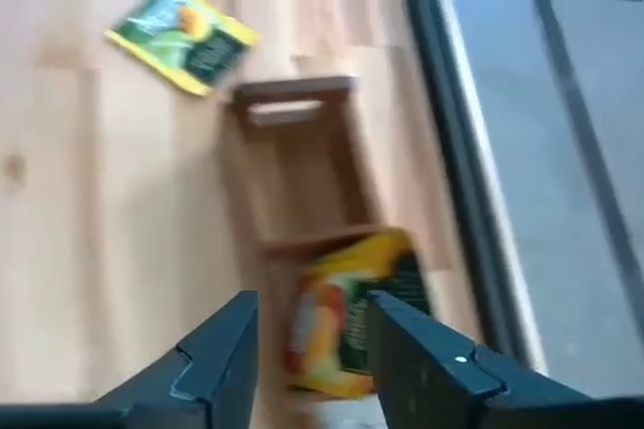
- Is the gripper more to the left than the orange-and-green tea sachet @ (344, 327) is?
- yes
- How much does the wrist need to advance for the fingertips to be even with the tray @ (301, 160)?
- roughly 0.19 m
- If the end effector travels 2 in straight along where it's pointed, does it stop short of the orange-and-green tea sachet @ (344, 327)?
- yes
